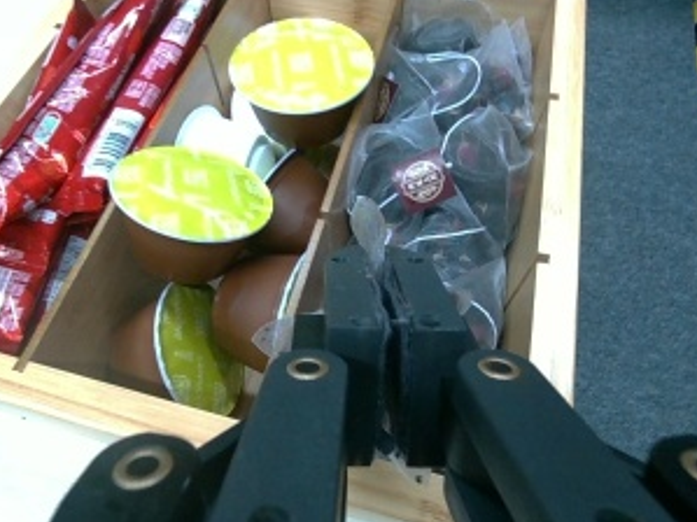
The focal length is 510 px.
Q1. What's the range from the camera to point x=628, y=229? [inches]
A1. 39.7 inches.

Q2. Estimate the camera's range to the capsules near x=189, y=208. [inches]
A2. 6.2 inches.

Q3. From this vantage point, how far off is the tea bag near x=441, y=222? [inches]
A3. 7.6 inches.

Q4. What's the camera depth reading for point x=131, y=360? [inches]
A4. 6.4 inches.

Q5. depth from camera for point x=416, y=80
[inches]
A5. 8.3 inches.

